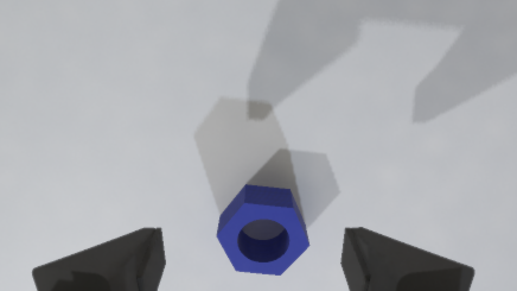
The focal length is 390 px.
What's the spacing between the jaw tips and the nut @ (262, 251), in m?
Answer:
0.039 meters
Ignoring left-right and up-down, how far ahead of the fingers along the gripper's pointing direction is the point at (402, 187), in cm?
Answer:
4.0 centimeters
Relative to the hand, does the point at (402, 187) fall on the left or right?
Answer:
right
